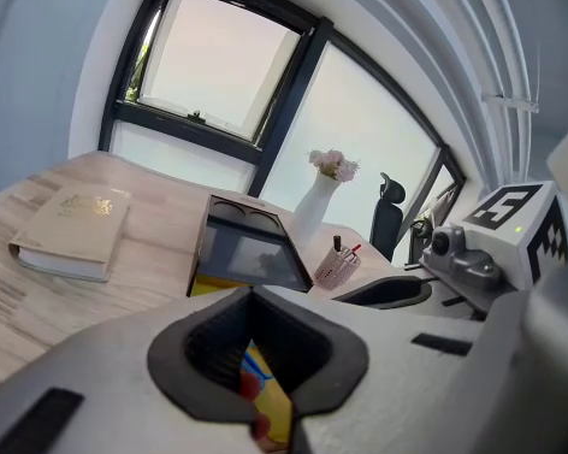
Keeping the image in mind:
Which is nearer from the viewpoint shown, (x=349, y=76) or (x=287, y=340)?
(x=287, y=340)

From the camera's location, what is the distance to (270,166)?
3.264ft

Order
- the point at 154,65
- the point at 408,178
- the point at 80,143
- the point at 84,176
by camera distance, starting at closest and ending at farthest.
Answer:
the point at 84,176, the point at 80,143, the point at 154,65, the point at 408,178

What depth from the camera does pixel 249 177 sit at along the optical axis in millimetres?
1038

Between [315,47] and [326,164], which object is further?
[315,47]

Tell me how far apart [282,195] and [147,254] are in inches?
40.91

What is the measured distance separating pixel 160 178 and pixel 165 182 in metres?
0.03

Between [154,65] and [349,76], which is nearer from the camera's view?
[154,65]

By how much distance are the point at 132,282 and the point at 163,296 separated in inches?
2.12

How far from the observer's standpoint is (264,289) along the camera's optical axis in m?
0.10

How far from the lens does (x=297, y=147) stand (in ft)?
3.59

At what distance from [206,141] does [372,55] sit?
118.8 centimetres

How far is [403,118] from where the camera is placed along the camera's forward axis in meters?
1.22

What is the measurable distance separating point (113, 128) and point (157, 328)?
1.15 metres

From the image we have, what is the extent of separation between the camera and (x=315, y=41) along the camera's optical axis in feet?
2.27

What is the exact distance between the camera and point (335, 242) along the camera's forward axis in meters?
0.46

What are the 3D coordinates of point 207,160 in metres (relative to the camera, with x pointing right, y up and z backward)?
(-0.423, 0.370, -0.911)

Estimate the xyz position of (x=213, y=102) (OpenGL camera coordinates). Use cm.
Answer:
(-40.1, 74.3, -87.7)

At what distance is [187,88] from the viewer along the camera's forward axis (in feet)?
2.54

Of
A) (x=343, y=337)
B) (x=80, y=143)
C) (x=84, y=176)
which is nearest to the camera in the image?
(x=343, y=337)

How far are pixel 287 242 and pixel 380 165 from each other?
135.3 cm

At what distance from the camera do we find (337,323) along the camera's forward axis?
0.250ft

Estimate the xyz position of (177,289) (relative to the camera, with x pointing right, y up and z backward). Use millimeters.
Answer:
(-168, -108, -262)
